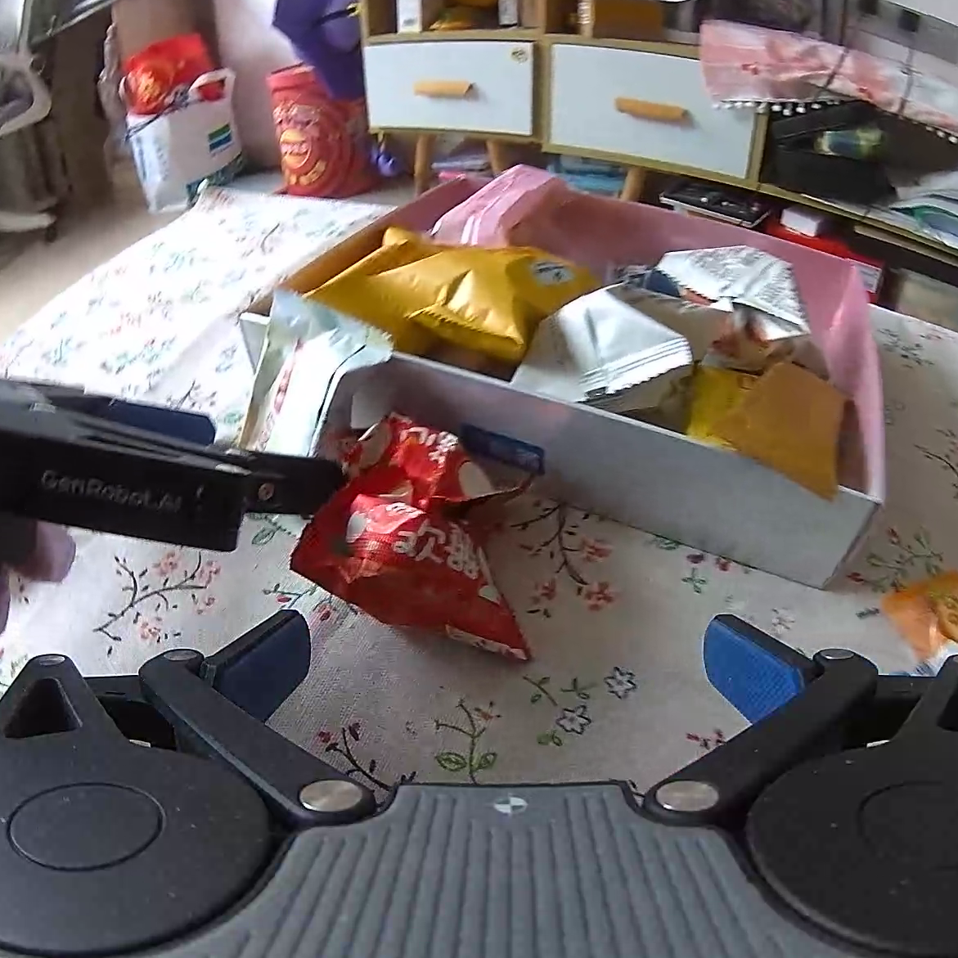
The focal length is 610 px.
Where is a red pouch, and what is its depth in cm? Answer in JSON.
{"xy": [413, 550], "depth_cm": 15.9}
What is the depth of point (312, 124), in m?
1.189
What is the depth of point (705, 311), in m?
0.230
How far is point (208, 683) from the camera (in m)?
0.085
